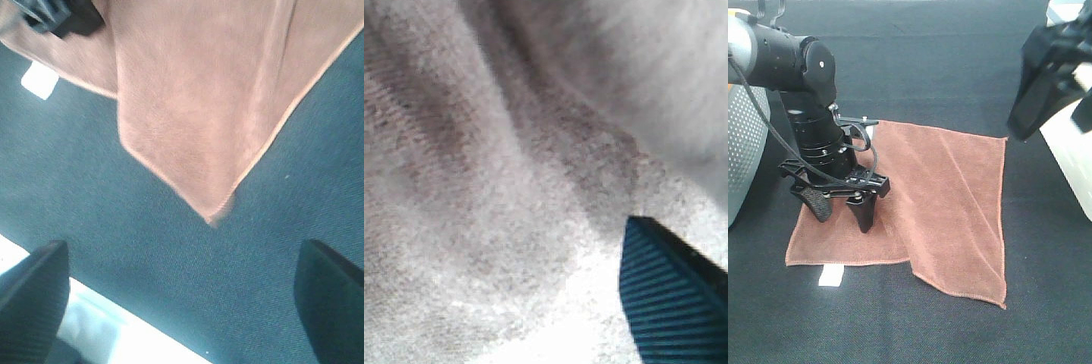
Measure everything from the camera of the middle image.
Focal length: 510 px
> sideways move needed to align with the cloth at pixel 461,132 in centimeters?
Left 0.4 cm.
> how far up or down should you move the gripper, in its own frame, to line up on the cloth at pixel 461,132 in centimeters?
Up 3.0 cm.
